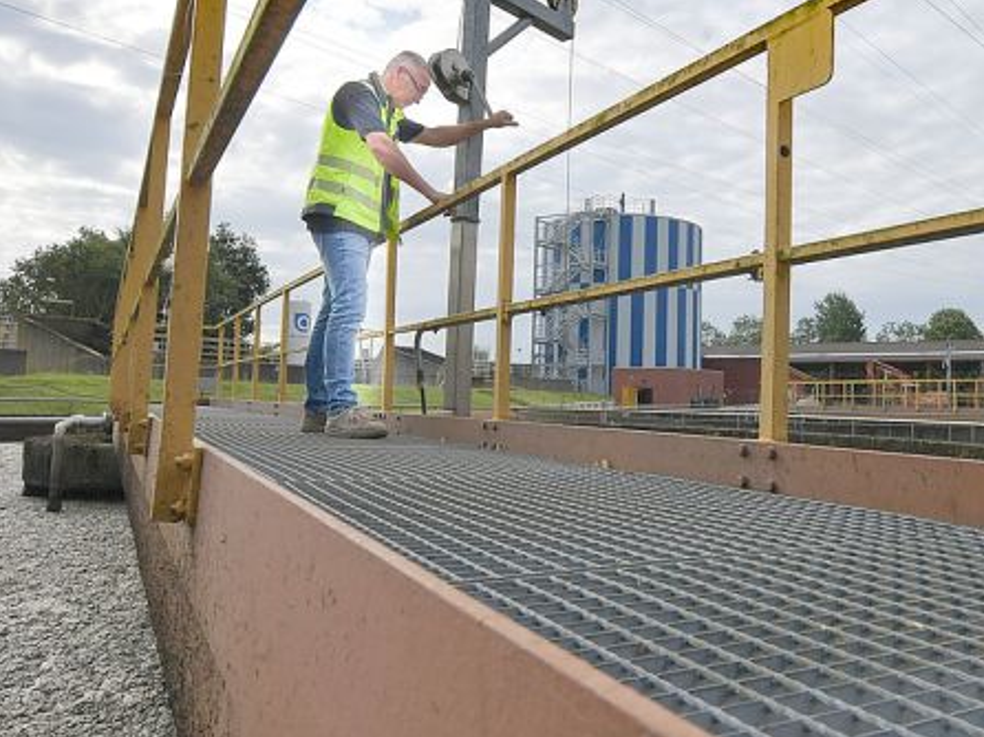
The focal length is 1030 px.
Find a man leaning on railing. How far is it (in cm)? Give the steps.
Pixel: (362, 221)
Edge pixels: (318, 429), (398, 54)
Size in the image = √((398 − 318)² + (429 − 54)²) = 383 px
Actual size ≈ 168.0 cm
Distance from the camera = focal length × actual size ÷ size in the image = 1030 × 168.0 ÷ 383 = 451.8 cm
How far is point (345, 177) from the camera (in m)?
4.456
